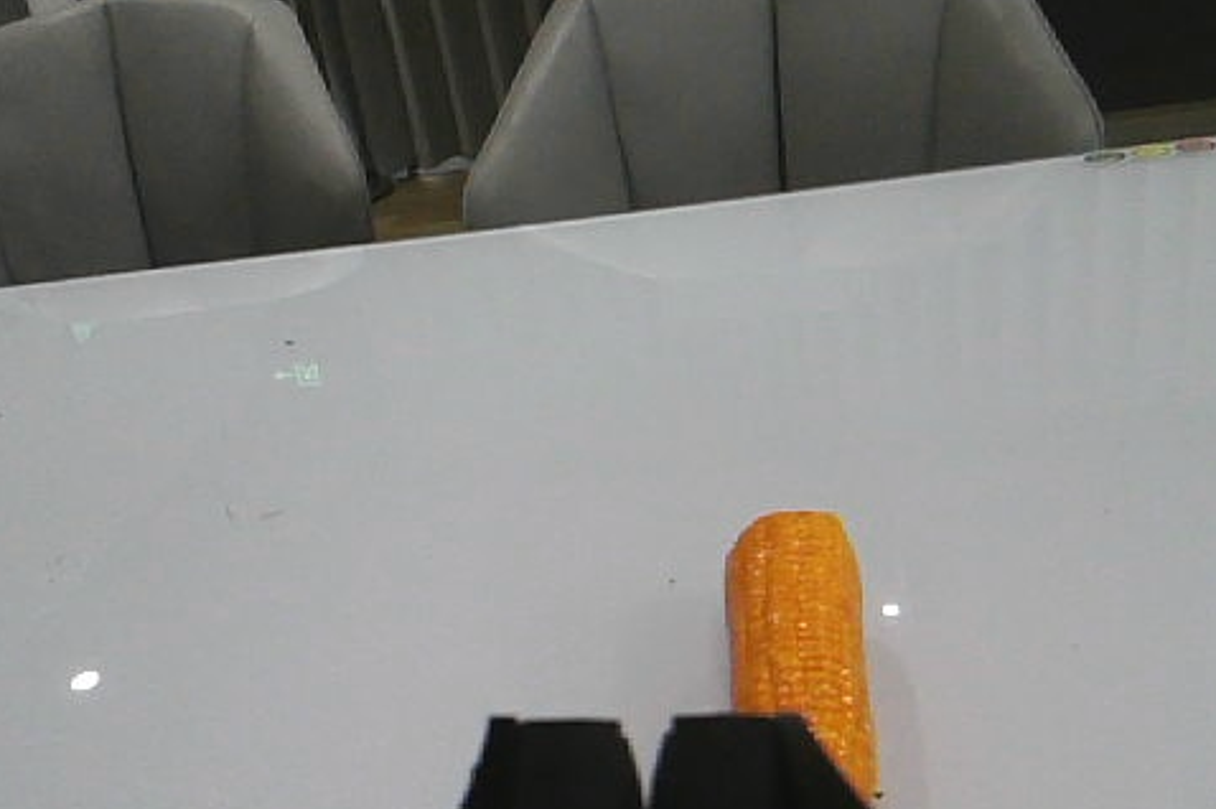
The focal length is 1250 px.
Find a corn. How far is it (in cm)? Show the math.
Position in the image: (792, 566)
Opposite edges: (735, 662), (864, 650)
Apparent size = √((864 − 735)² + (662 − 650)²) = 130 px
Physical size ≈ 3.7 cm
Distance = focal length × physical size ÷ apparent size = 1250 × 3.7 ÷ 130 = 35.6 cm
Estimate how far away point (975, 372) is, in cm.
57.7
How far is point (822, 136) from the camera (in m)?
1.011
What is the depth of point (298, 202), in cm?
110.8
